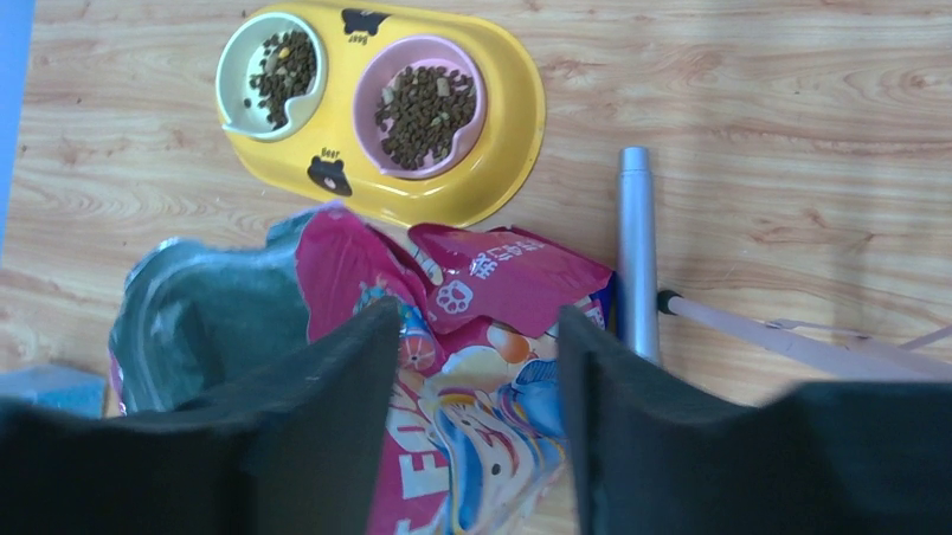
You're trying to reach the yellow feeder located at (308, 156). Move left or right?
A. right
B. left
B. left
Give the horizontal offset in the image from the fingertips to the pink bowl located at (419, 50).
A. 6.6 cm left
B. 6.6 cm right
A. 6.6 cm left
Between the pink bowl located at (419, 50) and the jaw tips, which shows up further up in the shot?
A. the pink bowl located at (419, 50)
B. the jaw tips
A. the pink bowl located at (419, 50)
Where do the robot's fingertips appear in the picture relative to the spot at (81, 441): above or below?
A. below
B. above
B. above
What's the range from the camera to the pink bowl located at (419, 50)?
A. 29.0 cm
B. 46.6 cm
B. 46.6 cm
